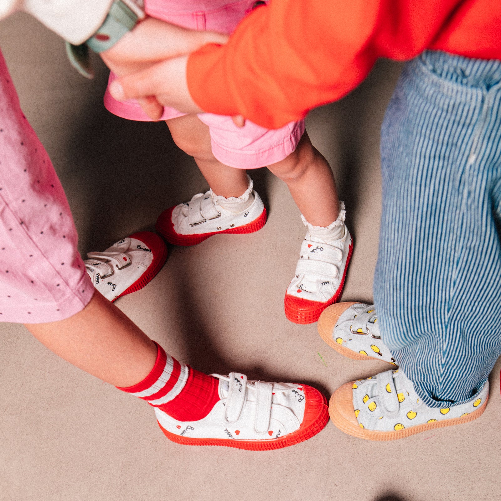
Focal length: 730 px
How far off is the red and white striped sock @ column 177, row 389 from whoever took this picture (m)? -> It's about 0.791 meters away.
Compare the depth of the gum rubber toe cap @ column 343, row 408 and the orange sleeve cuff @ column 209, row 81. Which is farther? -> Farther: the gum rubber toe cap
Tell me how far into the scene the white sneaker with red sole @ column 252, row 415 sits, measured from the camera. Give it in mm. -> 838 millimeters.
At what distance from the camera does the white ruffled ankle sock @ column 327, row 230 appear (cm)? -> I'd say 92.0 centimeters.
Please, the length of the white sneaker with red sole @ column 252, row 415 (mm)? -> I make the white sneaker with red sole @ column 252, row 415 about 194 millimeters.
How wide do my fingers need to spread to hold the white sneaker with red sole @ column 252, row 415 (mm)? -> I'd say 84 millimeters.
